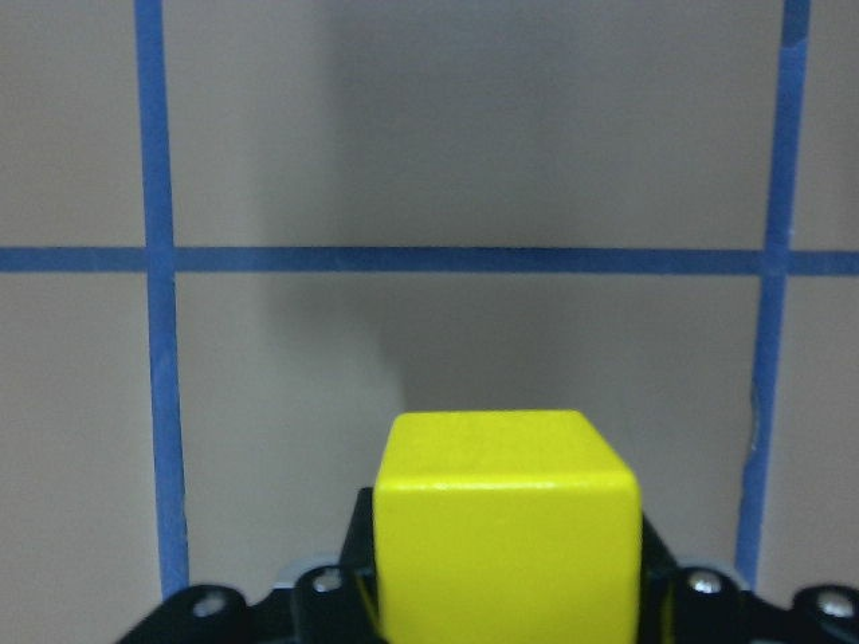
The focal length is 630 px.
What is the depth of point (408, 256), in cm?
24.6
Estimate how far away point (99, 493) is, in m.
0.260
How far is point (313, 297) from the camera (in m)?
0.249
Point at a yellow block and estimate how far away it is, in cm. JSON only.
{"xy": [508, 510], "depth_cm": 11.8}
